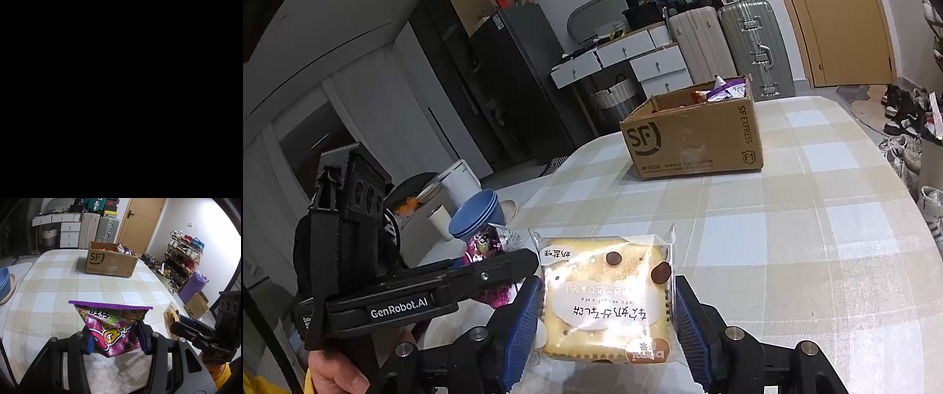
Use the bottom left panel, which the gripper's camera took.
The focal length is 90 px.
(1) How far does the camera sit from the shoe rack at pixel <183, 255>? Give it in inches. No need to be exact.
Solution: 65 in
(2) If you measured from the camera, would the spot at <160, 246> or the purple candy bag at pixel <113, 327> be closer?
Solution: the purple candy bag at pixel <113, 327>
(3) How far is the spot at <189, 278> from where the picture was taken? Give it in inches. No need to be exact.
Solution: 61 in
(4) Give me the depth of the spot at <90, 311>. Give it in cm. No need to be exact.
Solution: 10 cm
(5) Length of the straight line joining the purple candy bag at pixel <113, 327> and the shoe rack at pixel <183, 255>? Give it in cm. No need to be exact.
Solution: 238 cm
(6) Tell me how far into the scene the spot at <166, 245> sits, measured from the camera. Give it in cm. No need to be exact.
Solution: 226 cm
